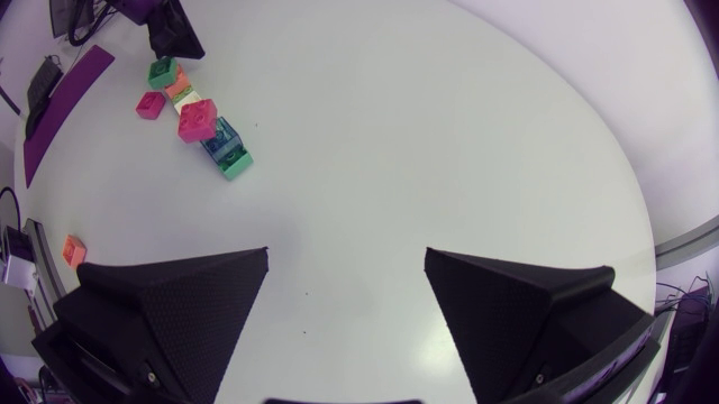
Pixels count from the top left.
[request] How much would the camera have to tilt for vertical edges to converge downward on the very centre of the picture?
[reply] 20°
